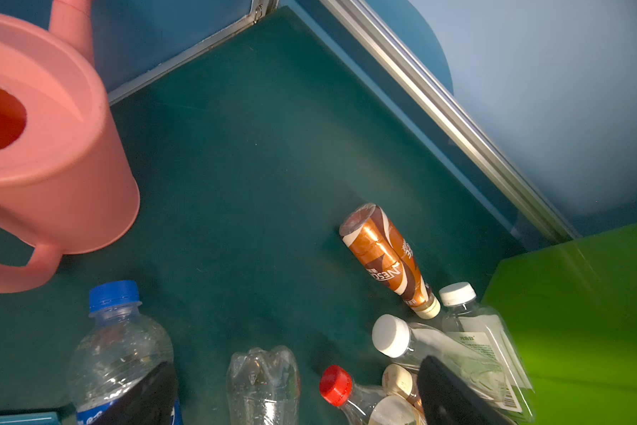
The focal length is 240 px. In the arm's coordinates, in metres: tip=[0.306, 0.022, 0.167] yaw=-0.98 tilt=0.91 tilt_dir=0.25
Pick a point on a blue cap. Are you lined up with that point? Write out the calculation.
Blue cap: pixel (115, 293)
Going straight down, the gripper lands at: (224, 348)
Offset right in the image ~ -0.088 m
Offset up in the image ~ 0.038 m
Image right, in the arm's axes = (cos(yaw), sin(yaw)) = (cos(-0.98), sin(-0.98)) = (0.557, -0.830)
Image up, in the arm's axes = (-sin(yaw), cos(yaw)) = (0.830, 0.557)
Move = offset right * image right + offset up * image up = -0.088 * (0.557, -0.830) + 0.038 * (0.830, 0.557) = (-0.017, 0.094) m
Target = tip + move = (0.306, 0.022) + (-0.017, 0.094) = (0.289, 0.116) m
Distance to move = sqrt((-0.017)**2 + 0.094**2) = 0.096 m
Lined up (within 0.02 m)? 0.096 >= 0.02, so no
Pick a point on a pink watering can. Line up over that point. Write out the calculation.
Pink watering can: pixel (47, 179)
Going straight down, the gripper lands at: (224, 348)
Offset right in the image ~ -0.113 m
Offset up in the image ~ 0.081 m
Image right, in the arm's axes = (cos(yaw), sin(yaw)) = (cos(-0.98), sin(-0.98)) = (0.557, -0.830)
Image up, in the arm's axes = (-sin(yaw), cos(yaw)) = (0.830, 0.557)
Move = offset right * image right + offset up * image up = -0.113 * (0.557, -0.830) + 0.081 * (0.830, 0.557) = (0.004, 0.139) m
Target = tip + move = (0.306, 0.022) + (0.004, 0.139) = (0.310, 0.161) m
Distance to move = sqrt(0.004**2 + 0.139**2) = 0.139 m
Lined up before moving (within 0.02 m)? 0.139 >= 0.02, so no
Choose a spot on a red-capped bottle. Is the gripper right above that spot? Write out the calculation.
Red-capped bottle: pixel (369, 408)
Going straight down, the gripper lands at: (224, 348)
Offset right in the image ~ 0.130 m
Offset up in the image ~ -0.049 m
Image right, in the arm's axes = (cos(yaw), sin(yaw)) = (cos(-0.98), sin(-0.98)) = (0.557, -0.830)
Image up, in the arm's axes = (-sin(yaw), cos(yaw)) = (0.830, 0.557)
Move = offset right * image right + offset up * image up = 0.130 * (0.557, -0.830) + (-0.049) * (0.830, 0.557) = (0.032, -0.135) m
Target = tip + move = (0.306, 0.022) + (0.032, -0.135) = (0.338, -0.113) m
Distance to move = sqrt(0.032**2 + (-0.135)**2) = 0.139 m
Lined up (within 0.02 m)? 0.139 >= 0.02, so no
